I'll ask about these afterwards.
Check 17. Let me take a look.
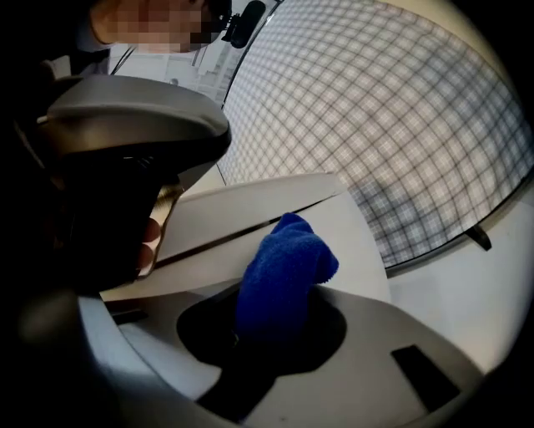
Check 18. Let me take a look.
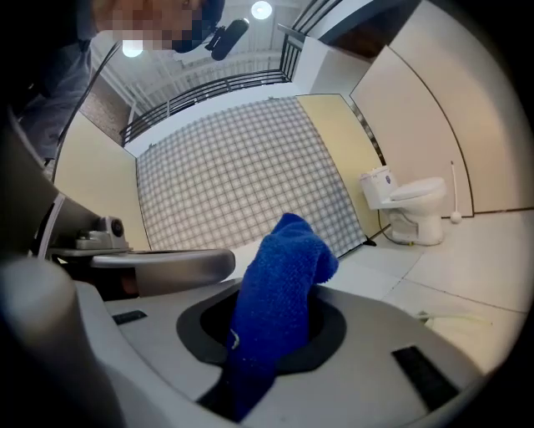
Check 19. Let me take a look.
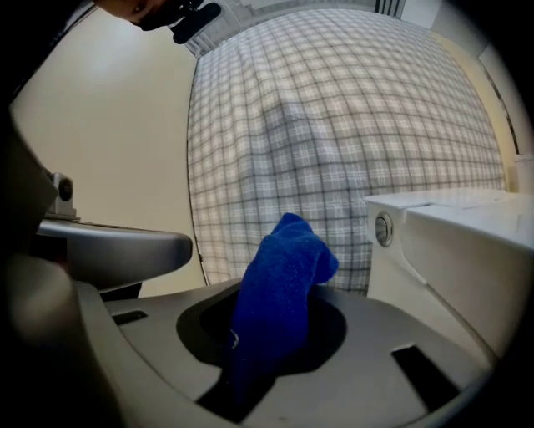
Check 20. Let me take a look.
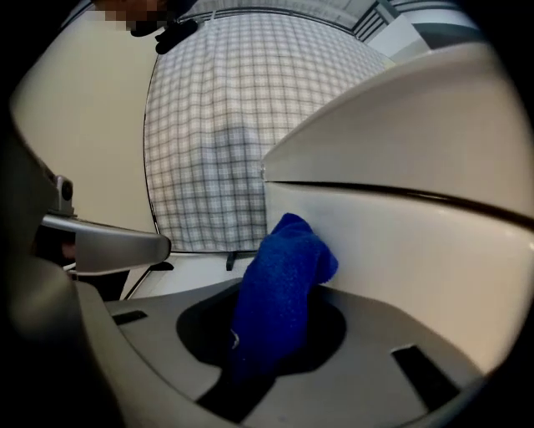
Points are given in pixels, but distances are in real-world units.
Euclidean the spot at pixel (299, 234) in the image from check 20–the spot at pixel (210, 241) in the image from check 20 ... 64.9 centimetres.
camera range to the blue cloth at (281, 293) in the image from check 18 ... 6.5 centimetres.
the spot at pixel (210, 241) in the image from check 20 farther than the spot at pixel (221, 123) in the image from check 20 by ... 13.6 centimetres.
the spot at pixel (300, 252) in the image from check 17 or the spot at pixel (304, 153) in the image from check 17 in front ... The spot at pixel (300, 252) in the image from check 17.
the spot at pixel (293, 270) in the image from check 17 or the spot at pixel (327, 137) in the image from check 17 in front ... The spot at pixel (293, 270) in the image from check 17.
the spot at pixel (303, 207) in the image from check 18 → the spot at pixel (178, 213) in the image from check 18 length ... 101.9 centimetres.
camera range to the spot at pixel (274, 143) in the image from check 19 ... 38.9 centimetres.
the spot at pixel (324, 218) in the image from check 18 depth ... 98.6 centimetres.
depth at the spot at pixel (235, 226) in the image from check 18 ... 92.7 centimetres.
